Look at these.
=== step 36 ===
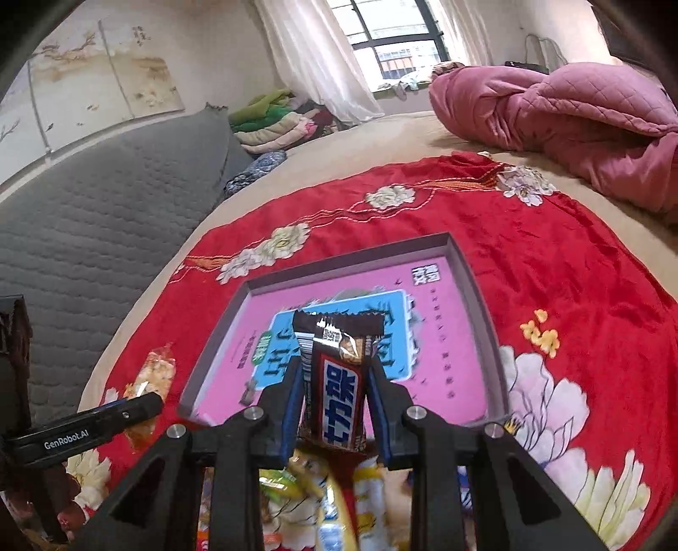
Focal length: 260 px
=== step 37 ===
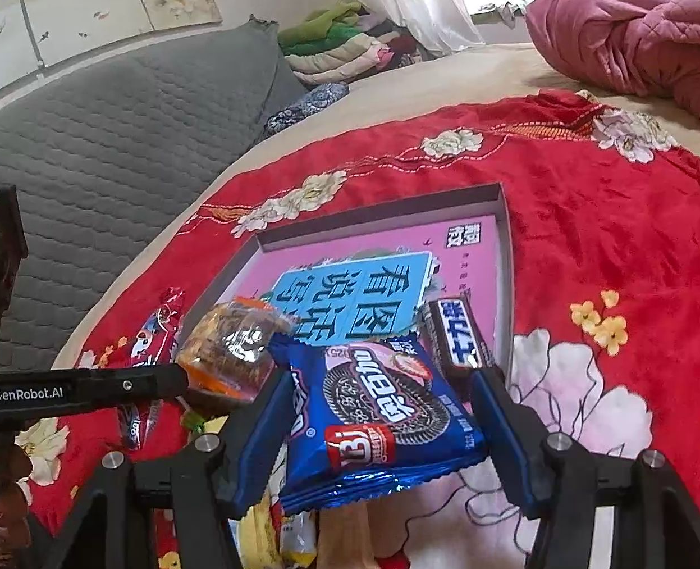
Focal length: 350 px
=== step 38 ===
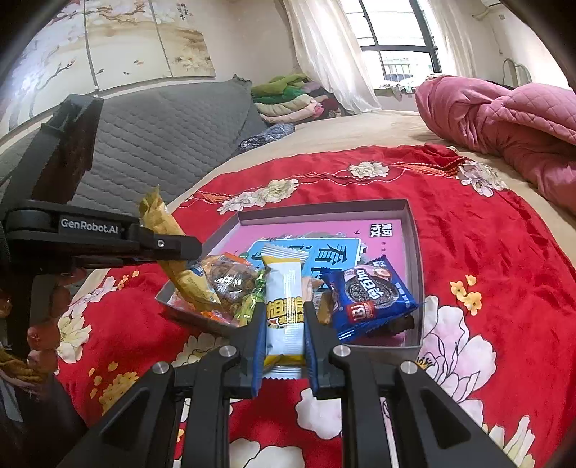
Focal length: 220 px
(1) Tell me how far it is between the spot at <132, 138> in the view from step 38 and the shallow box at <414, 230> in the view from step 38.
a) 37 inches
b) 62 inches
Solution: a) 37 inches
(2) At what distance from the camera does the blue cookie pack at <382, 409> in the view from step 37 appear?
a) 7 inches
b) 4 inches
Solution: b) 4 inches
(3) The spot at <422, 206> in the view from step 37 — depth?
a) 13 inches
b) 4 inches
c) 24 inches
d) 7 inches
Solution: a) 13 inches
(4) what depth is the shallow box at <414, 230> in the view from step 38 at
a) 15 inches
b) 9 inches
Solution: b) 9 inches
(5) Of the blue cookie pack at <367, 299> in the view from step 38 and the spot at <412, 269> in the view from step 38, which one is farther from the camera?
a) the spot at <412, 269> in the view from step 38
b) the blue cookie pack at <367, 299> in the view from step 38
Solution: a) the spot at <412, 269> in the view from step 38
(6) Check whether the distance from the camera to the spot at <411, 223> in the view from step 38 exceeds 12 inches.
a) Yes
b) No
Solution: b) No
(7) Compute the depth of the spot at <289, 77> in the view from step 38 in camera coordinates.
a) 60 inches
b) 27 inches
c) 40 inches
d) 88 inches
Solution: a) 60 inches
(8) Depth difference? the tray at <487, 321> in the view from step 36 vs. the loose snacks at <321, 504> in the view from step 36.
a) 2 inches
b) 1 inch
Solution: a) 2 inches
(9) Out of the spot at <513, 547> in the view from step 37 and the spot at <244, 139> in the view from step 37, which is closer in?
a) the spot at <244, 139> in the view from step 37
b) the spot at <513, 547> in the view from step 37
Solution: b) the spot at <513, 547> in the view from step 37
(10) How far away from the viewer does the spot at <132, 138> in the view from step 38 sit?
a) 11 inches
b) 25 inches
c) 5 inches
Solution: b) 25 inches
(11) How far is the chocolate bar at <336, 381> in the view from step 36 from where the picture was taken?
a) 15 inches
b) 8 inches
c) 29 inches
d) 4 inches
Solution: d) 4 inches
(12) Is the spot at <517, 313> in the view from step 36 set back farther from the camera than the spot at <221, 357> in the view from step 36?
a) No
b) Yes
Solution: a) No
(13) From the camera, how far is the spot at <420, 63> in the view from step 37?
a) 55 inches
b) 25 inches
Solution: a) 55 inches
